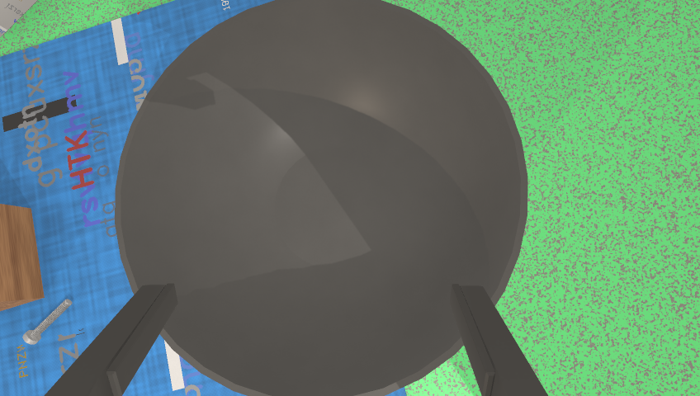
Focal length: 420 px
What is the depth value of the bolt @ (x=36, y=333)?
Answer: Approximately 270 millimeters.
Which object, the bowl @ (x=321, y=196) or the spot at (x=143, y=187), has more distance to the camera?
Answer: The bowl @ (x=321, y=196).
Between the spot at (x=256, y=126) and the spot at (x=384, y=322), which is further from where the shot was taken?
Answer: The spot at (x=256, y=126).
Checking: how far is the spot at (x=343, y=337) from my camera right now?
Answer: Approximately 223 millimeters.
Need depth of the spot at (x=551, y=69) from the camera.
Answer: Approximately 266 millimeters.
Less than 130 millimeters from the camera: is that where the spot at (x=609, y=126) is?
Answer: No.
